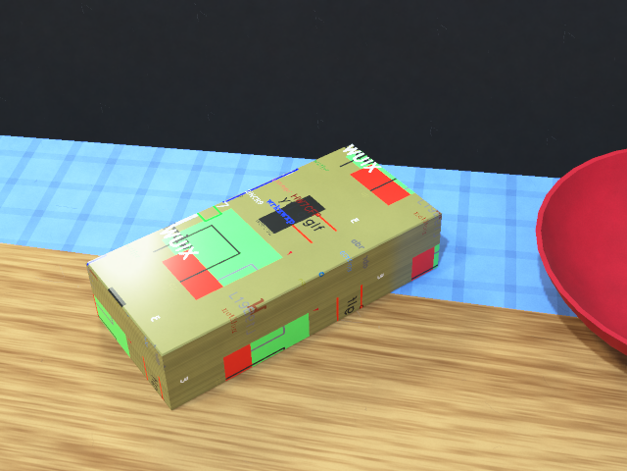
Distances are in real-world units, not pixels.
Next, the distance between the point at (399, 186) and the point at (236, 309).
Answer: about 13.4 centimetres
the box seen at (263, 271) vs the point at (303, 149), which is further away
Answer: the point at (303, 149)
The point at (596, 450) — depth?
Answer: about 49.6 centimetres
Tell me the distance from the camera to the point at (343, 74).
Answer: about 84.2 centimetres
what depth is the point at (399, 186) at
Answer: about 58.8 centimetres
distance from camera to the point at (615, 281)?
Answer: about 58.0 centimetres
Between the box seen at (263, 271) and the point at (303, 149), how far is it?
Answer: about 37.7 centimetres
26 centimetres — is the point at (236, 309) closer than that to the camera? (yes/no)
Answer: no
